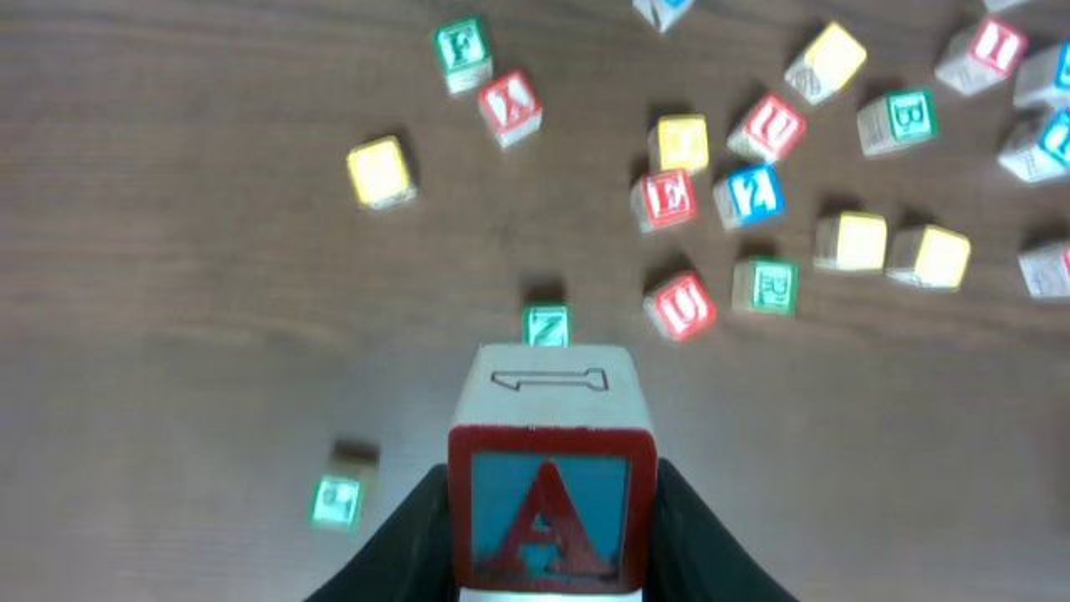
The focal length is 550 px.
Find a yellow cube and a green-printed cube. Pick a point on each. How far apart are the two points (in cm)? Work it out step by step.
Yellow cube: at (380, 176), depth ≈ 32.7 cm
Green-printed cube: at (547, 328), depth ≈ 33.0 cm
Difference in the image plane ≈ 13.6 cm
Depth difference = 33.0 - 32.7 = 0.3 cm
Distance = √(difference in the image plane² + depth difference²) = √(13.6² + 0.3²) = 13.6 cm
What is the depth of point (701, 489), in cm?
36.2
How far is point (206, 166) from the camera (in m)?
0.354
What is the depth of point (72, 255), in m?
0.351
